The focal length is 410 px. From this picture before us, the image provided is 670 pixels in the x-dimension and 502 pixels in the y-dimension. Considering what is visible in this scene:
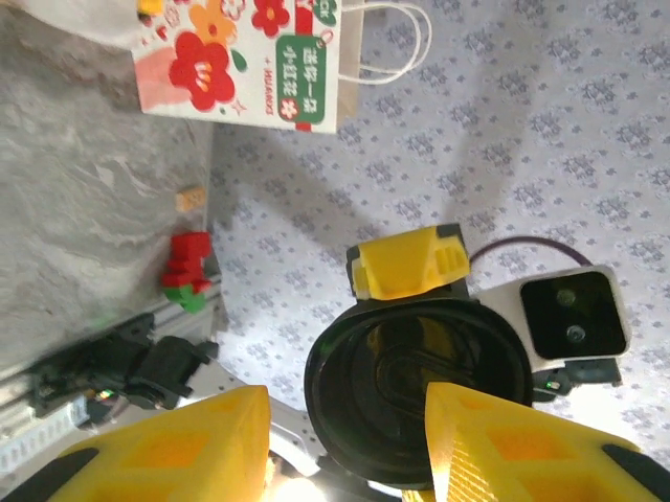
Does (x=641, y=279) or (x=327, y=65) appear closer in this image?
(x=327, y=65)

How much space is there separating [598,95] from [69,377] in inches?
33.47

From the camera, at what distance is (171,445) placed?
0.071 m

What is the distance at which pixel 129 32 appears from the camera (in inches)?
16.10

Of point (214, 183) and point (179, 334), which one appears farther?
point (214, 183)

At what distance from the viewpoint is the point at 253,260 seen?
2.735 ft

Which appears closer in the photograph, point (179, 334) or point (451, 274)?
point (451, 274)

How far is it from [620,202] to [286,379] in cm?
69.5

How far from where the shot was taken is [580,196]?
66.6 centimetres

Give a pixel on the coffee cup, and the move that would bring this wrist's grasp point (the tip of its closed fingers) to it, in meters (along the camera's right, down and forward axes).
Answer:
[387,387], offset (0.019, 0.023, 0.081)

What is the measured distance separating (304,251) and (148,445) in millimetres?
737

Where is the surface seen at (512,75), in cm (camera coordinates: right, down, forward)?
(28.0, -28.5, 66.1)

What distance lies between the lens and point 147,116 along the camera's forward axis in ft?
1.830

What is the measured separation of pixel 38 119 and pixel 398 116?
51.9 cm

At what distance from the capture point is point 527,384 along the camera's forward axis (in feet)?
0.516

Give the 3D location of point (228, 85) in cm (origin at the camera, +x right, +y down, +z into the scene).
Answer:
(-13.5, -20.2, 49.5)

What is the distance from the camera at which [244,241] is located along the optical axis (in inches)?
32.70

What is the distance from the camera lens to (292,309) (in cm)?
83.1
